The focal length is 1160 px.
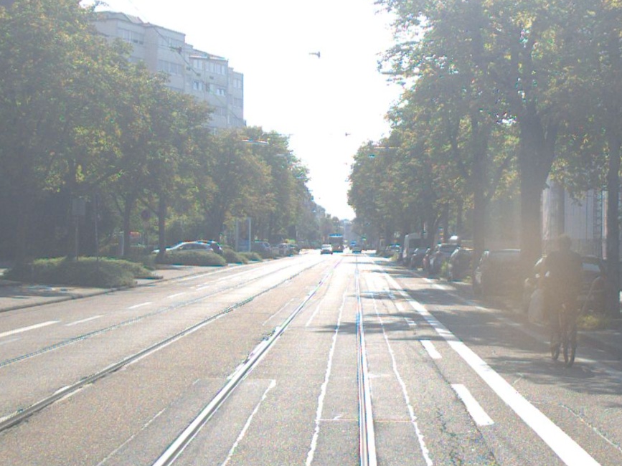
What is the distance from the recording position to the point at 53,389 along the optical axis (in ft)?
39.6

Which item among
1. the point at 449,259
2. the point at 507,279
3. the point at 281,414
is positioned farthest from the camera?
the point at 449,259

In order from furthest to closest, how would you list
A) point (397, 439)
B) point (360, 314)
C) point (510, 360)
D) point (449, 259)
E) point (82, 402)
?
1. point (449, 259)
2. point (360, 314)
3. point (510, 360)
4. point (82, 402)
5. point (397, 439)

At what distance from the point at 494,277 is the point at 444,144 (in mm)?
12679

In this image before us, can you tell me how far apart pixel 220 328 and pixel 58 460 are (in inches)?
498

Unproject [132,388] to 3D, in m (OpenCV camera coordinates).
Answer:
(-1.86, 1.55, 12.30)

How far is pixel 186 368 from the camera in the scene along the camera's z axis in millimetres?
14142

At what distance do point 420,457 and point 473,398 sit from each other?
119 inches

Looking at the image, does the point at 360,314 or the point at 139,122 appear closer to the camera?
the point at 360,314

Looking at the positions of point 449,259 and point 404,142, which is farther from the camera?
point 404,142

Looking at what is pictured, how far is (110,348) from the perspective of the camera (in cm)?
1710

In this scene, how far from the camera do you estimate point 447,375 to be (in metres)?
13.5

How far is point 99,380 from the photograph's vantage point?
42.7ft

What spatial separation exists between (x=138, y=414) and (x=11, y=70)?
34.1 meters

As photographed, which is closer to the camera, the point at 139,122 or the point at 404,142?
the point at 139,122

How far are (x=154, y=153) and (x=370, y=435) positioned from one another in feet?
142

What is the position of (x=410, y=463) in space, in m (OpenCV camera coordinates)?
(0.70, 1.53, 8.03)

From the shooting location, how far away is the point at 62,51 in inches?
1567

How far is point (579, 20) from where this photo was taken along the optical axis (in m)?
21.3

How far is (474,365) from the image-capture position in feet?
48.0

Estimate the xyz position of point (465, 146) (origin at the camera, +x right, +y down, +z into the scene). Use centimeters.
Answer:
(647, -345, 4834)

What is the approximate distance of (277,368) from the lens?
14.3 metres

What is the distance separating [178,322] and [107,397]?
11.1 m
